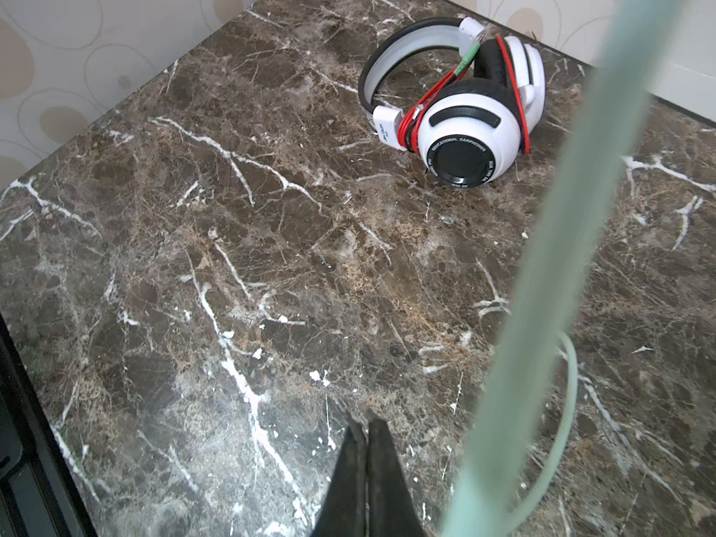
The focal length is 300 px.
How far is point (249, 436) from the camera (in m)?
0.28
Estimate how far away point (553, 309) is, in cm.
28.7
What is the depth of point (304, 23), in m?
0.48
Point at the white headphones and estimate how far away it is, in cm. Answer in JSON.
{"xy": [474, 130], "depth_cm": 26.4}
